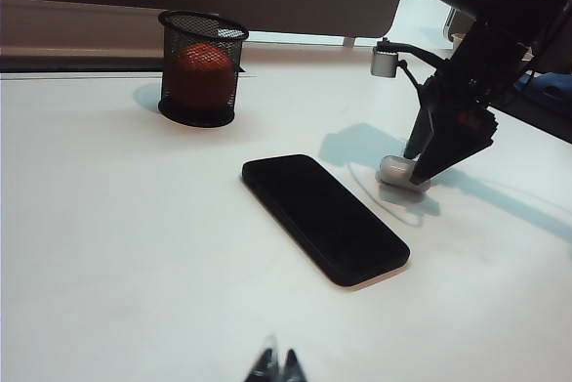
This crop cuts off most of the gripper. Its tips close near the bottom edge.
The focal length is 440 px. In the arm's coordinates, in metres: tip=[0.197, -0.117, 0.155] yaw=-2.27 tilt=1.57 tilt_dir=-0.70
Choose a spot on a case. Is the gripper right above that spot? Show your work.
Case: at (396, 170)
Spot straight below the gripper: below the image
Gap right in the image ≈ 0.105 m
Gap up in the image ≈ 0.343 m
Image right, in the arm's axes = (cos(yaw), sin(yaw)) = (cos(-2.27), sin(-2.27)) = (-0.644, -0.765)
Image up, in the arm's axes = (-sin(yaw), cos(yaw)) = (0.765, -0.644)
Move = gap right × image right + gap up × image up = 0.105 × (-0.644, -0.765) + 0.343 × (0.765, -0.644) = (0.195, -0.301) m
Goal = tip + move = (0.197, -0.117) + (0.195, -0.301) = (0.392, -0.418) m
Distance to move = √(0.195² + (-0.301)²) = 0.359 m
Lined up (within 0.02 m)? 0.359 ≥ 0.02, so no
